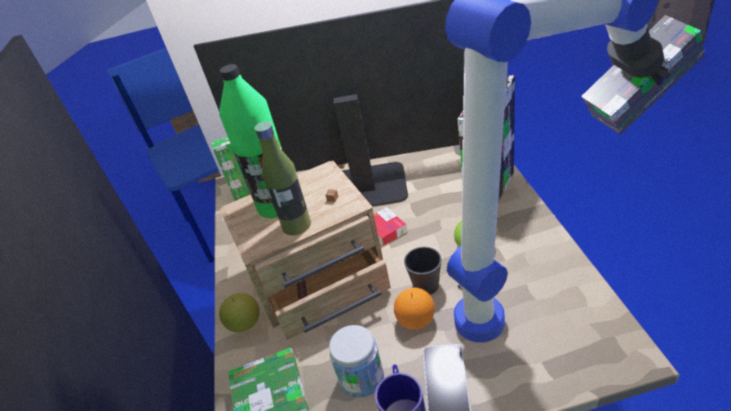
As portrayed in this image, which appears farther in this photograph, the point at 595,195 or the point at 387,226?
the point at 595,195

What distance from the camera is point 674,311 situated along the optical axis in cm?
188.8

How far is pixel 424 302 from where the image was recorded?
40.25 inches

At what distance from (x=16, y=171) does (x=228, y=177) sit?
19.05 inches

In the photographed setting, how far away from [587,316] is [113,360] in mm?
1057

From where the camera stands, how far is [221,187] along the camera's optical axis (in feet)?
5.085

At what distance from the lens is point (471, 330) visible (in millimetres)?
997

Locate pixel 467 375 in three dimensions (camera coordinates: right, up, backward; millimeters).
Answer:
(184, -306, -966)

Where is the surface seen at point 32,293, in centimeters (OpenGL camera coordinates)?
(-63.4, -16.8, -102.1)

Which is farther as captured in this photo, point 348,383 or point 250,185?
point 250,185

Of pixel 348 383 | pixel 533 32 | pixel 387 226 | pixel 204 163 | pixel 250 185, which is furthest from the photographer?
pixel 204 163

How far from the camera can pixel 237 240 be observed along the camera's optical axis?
1056 millimetres

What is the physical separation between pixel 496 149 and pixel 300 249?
43.4 cm

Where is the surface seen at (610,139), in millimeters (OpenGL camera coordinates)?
(1228, 333, -2690)

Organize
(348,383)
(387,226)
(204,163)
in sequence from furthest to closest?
(204,163) > (387,226) > (348,383)

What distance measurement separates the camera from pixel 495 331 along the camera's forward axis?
99.7 cm

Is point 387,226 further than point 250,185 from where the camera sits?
Yes

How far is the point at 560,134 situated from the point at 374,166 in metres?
1.657

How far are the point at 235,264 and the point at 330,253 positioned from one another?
33.5 cm

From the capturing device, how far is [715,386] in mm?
1667

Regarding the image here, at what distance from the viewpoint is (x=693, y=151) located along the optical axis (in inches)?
99.06

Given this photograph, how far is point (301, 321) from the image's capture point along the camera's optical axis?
1069mm

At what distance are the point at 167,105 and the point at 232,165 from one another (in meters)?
1.199
